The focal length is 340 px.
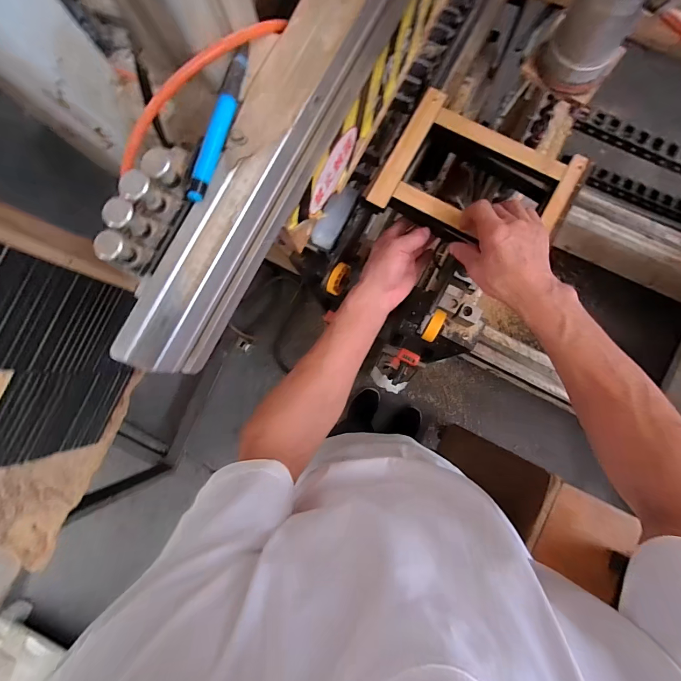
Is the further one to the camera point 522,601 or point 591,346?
point 591,346

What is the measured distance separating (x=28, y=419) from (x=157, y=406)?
1.156 metres

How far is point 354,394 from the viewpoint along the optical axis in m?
1.475

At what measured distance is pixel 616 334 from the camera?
4.943 feet

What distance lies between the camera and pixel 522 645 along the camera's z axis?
0.183m

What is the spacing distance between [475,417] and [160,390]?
1488 millimetres

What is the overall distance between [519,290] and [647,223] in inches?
49.29

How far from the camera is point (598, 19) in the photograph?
0.368 m

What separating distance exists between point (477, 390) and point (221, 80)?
1.451 meters

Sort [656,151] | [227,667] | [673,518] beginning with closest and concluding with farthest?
[227,667] < [673,518] < [656,151]

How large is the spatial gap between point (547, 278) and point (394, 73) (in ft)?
0.977

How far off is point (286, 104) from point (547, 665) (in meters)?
0.384

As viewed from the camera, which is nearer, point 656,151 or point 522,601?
point 522,601

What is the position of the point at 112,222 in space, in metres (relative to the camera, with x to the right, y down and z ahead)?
(-0.149, -0.077, 0.225)

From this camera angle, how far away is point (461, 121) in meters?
0.465

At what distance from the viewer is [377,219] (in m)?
0.658

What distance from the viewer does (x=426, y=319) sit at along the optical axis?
486 millimetres

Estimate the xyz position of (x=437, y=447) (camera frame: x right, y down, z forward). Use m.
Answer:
(0.398, 0.440, 1.420)

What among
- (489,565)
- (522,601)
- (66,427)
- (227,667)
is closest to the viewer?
(227,667)

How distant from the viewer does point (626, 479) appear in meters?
0.319

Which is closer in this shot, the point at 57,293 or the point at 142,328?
the point at 142,328

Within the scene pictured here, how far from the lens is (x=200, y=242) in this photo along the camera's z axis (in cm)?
25.4

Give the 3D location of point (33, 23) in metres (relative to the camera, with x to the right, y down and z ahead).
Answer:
(-0.478, -0.493, 0.535)
